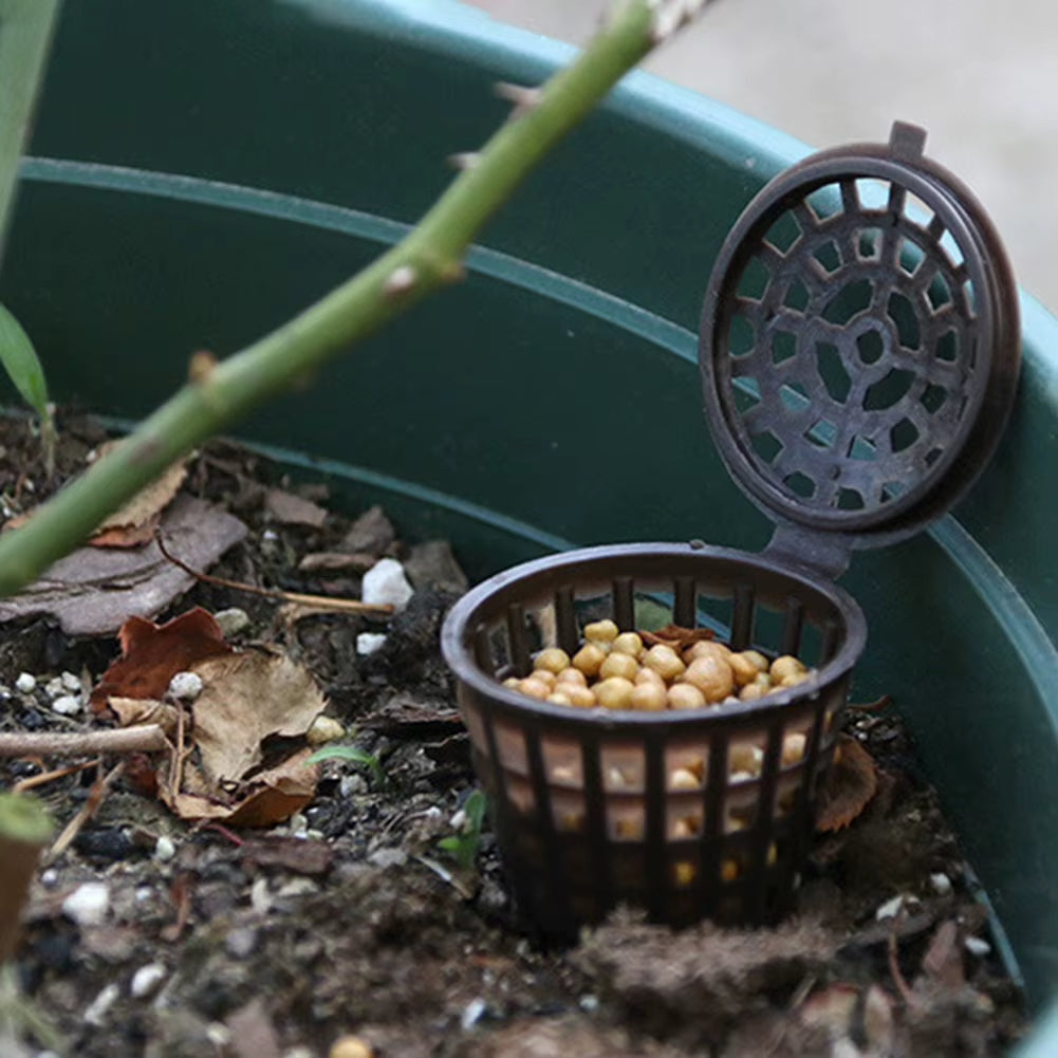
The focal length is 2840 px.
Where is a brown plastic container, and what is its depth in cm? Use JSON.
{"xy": [836, 474], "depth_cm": 24.3}
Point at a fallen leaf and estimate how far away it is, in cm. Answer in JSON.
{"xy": [254, 796], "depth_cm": 24.5}
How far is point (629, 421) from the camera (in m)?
0.275
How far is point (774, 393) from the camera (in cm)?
24.9
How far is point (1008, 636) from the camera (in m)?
0.233
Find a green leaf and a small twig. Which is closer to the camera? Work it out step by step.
Green leaf: at (351, 757), depth ~ 24.9 cm
Small twig: at (275, 593), depth ~ 28.1 cm
Comparison: 24.9 < 28.1
Closer: green leaf
